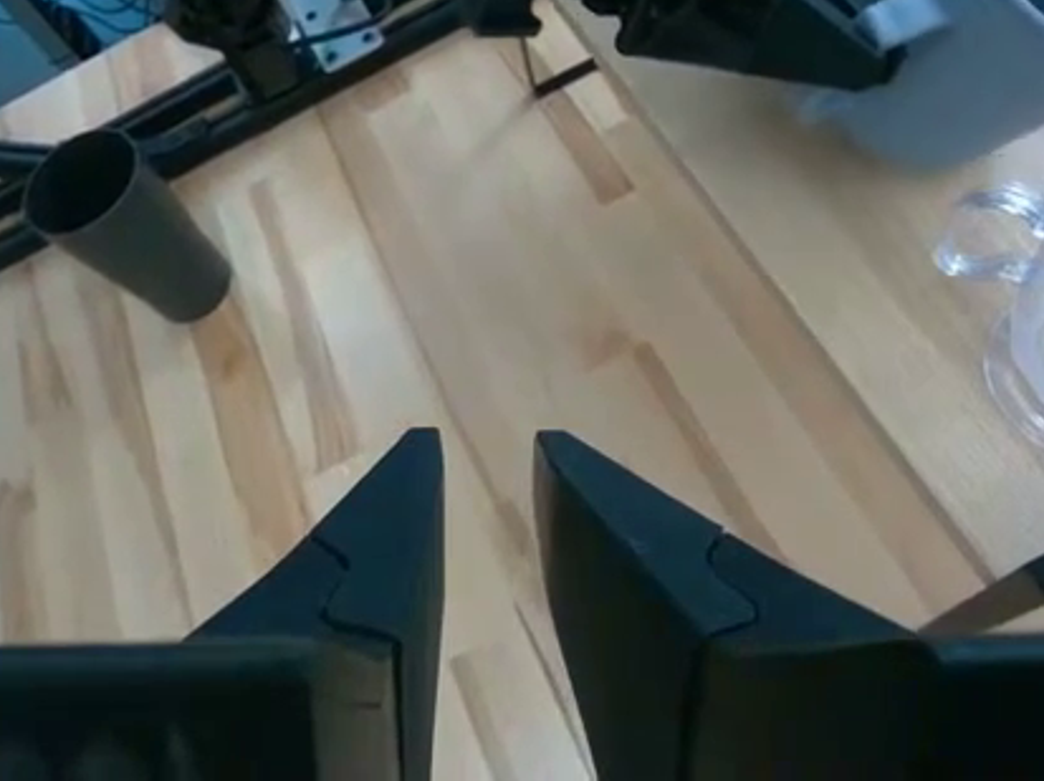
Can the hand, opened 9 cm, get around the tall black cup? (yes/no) yes
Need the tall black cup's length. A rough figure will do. 14 cm
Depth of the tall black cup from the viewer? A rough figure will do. 51 cm
